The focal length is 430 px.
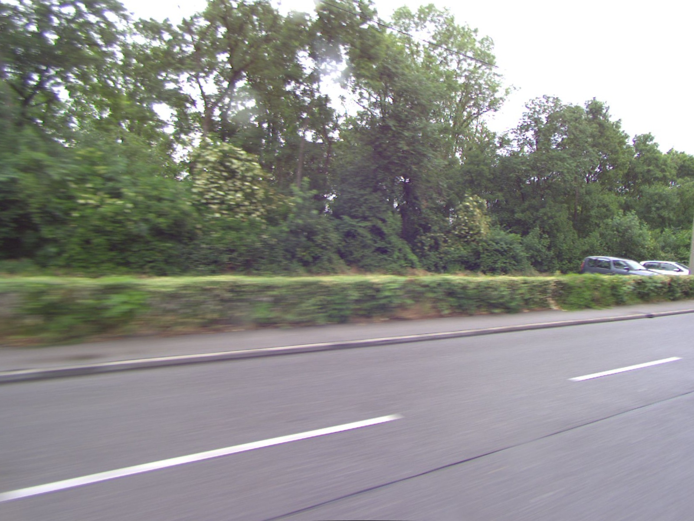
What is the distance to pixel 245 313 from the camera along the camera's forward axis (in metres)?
8.36

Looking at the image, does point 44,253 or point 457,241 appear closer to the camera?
point 44,253

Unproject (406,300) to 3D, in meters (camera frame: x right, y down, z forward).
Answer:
(1.44, 0.92, 10.27)

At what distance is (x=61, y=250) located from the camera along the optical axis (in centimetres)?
1748

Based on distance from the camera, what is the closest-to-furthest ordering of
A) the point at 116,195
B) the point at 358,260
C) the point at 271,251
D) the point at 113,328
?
the point at 113,328, the point at 116,195, the point at 271,251, the point at 358,260

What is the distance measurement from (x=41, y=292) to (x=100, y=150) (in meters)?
14.8

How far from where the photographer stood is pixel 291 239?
2187 centimetres

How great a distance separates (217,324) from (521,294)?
28.6 feet

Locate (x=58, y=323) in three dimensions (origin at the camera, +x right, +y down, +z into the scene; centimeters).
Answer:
(-446, 94, 682)

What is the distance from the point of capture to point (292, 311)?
857 centimetres

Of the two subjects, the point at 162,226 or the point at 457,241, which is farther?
the point at 457,241

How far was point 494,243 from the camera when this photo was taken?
29854 millimetres

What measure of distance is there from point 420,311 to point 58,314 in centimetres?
716

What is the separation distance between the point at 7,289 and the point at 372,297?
6487 mm

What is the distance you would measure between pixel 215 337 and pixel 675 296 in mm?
18287

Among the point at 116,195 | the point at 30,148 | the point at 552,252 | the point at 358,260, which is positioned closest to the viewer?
the point at 30,148

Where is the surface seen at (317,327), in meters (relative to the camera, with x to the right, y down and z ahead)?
(-0.58, 1.29, 8.55)

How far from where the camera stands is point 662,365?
6220mm

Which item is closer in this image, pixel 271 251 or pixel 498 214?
pixel 271 251

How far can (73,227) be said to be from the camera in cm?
1735

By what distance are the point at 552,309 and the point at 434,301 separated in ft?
13.3

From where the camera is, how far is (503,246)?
3050 centimetres

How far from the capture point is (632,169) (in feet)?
142
